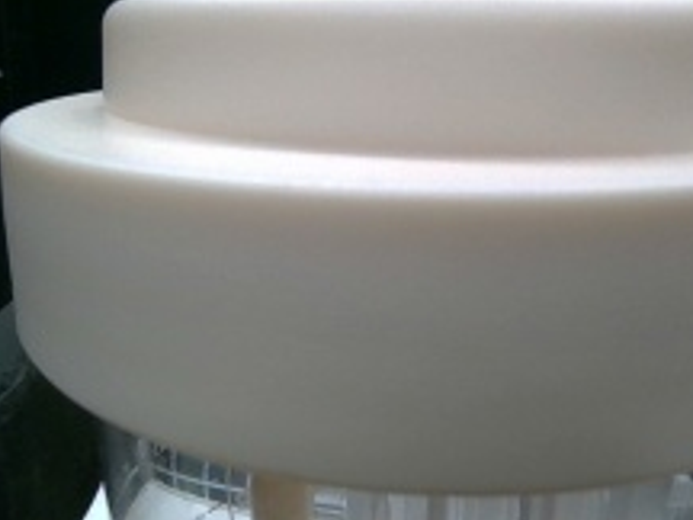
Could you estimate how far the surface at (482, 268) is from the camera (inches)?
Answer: 1.8 in.
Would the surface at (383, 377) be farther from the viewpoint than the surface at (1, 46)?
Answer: No.
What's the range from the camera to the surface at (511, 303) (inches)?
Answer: 1.8 in.
